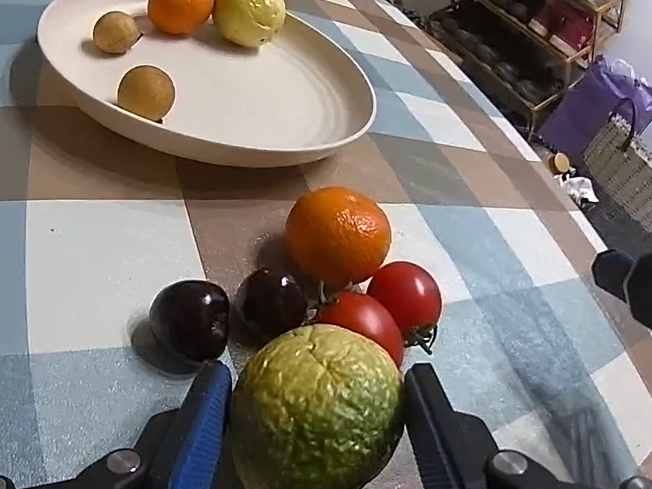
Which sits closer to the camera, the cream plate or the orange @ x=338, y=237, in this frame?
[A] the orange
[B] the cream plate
A
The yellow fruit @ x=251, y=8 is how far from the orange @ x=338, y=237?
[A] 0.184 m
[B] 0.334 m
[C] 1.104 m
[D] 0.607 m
A
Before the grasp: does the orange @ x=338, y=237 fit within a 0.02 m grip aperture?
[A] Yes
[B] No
B
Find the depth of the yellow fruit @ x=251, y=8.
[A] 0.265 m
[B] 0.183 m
A
